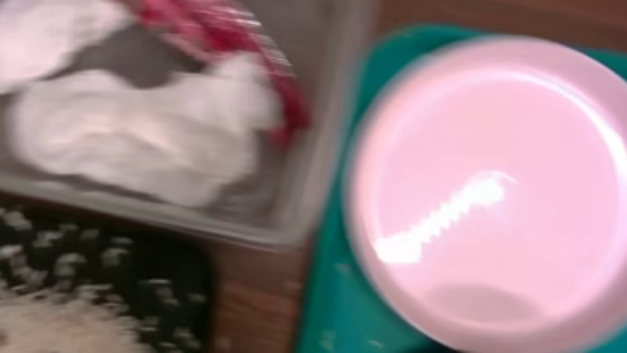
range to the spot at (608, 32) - 353mm
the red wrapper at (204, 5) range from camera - 299mm
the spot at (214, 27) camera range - 303mm
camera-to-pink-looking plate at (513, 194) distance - 331mm
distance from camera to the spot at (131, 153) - 304mm
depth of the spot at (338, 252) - 319mm
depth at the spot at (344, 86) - 330mm
